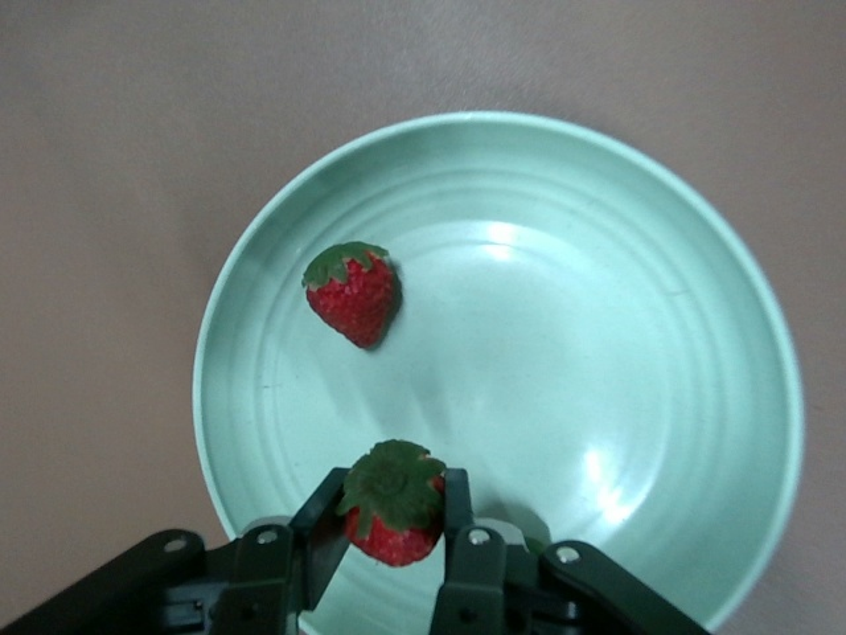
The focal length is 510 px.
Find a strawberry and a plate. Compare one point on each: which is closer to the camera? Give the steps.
Strawberry: at (391, 503), depth ≈ 13.5 cm
Plate: at (516, 357), depth ≈ 18.7 cm
Comparison: 13.5 < 18.7
Closer: strawberry
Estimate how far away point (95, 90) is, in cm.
21.2
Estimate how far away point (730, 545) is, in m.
0.161
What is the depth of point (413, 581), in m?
0.198
